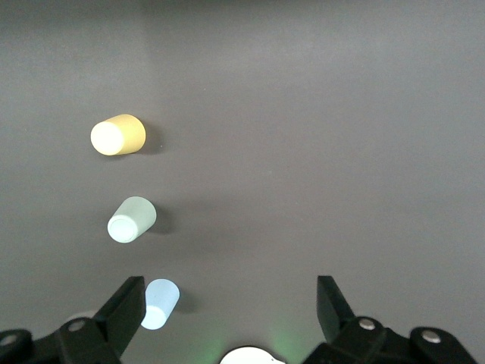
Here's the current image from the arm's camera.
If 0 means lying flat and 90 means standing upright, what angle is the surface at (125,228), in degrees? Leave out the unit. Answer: 6
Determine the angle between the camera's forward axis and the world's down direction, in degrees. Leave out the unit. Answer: 15
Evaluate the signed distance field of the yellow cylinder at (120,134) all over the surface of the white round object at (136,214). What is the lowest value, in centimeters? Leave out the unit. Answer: 10
